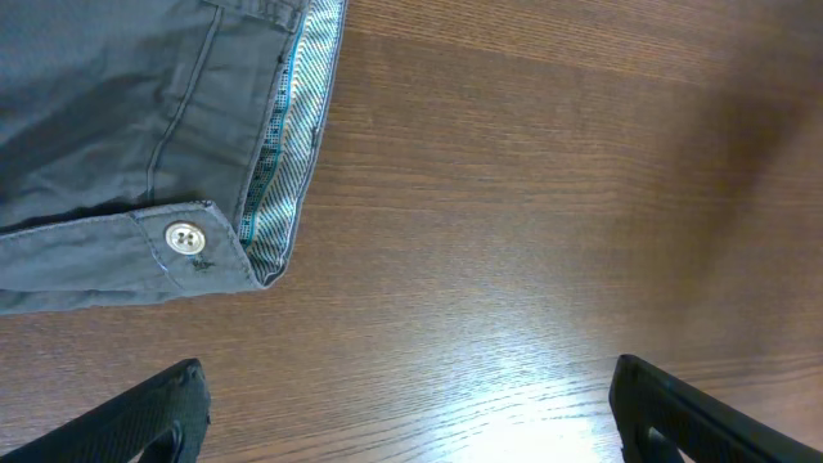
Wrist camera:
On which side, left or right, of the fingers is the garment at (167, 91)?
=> left
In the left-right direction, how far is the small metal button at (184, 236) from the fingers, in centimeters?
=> left by 9.2 cm
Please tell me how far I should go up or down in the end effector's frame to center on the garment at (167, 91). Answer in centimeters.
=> up by 4.7 cm
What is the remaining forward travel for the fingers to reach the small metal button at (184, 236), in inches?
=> 3.1 in
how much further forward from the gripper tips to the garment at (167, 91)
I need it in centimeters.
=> 12.5 cm
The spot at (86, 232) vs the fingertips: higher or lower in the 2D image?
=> higher
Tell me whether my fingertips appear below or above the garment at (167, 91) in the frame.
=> below
